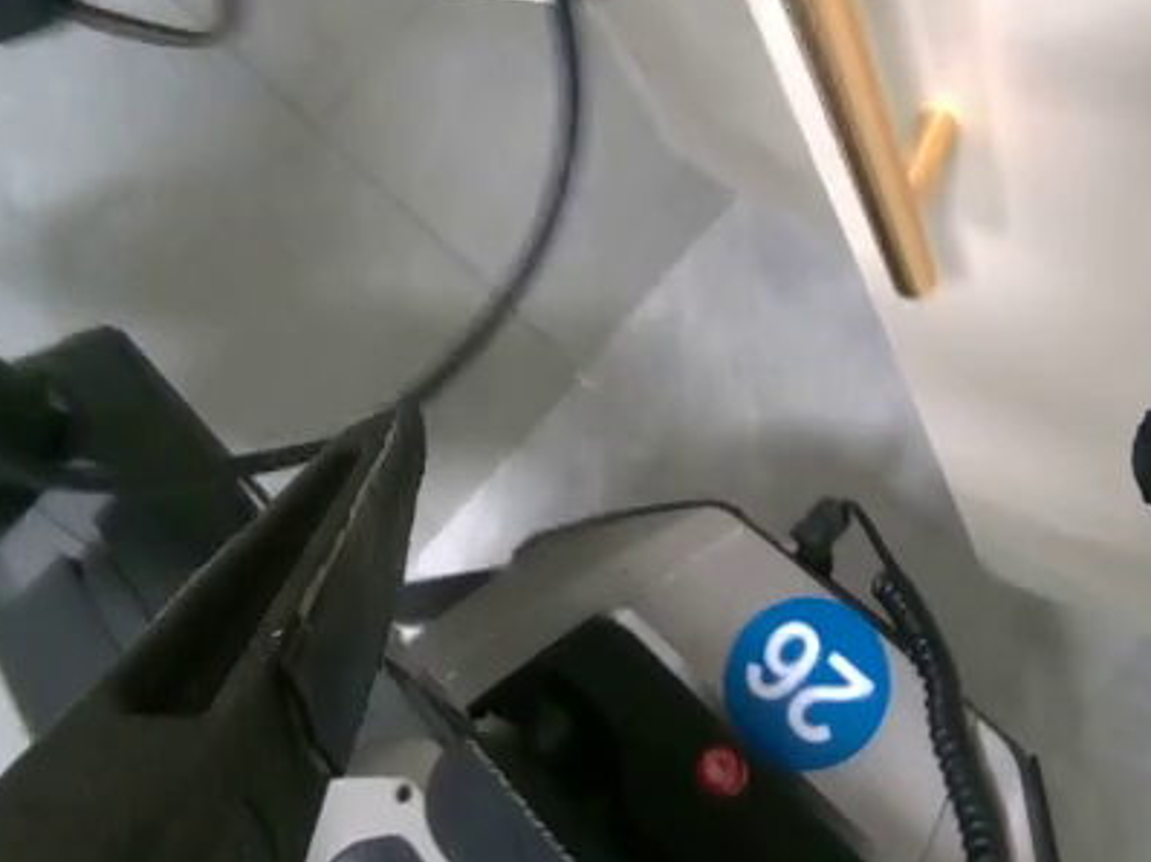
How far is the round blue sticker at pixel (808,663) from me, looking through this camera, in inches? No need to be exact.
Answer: Approximately 23 in
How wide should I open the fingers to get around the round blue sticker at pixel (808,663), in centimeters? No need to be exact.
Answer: Approximately 10 cm
